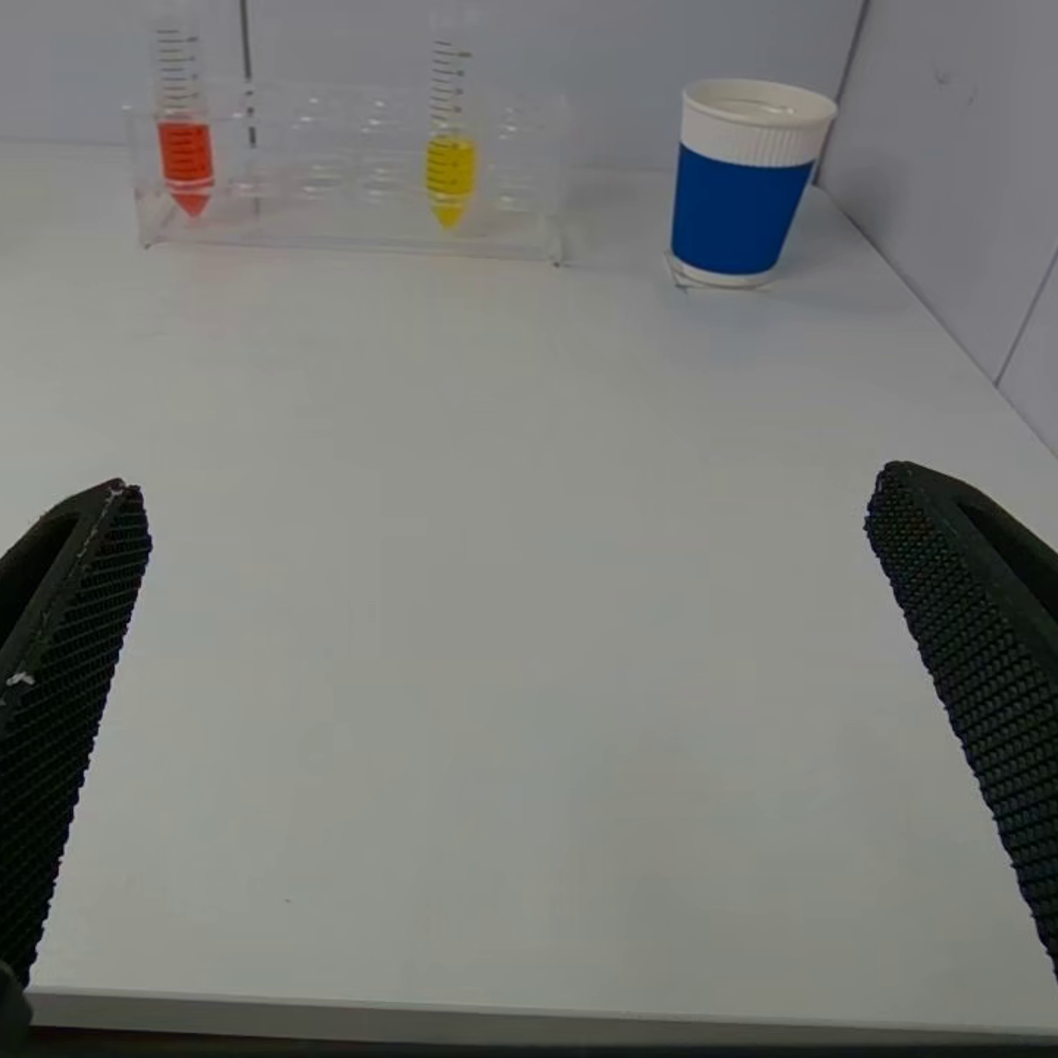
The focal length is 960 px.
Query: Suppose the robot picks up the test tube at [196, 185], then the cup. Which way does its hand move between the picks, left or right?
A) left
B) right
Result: B
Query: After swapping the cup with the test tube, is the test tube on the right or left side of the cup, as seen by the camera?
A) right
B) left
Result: A
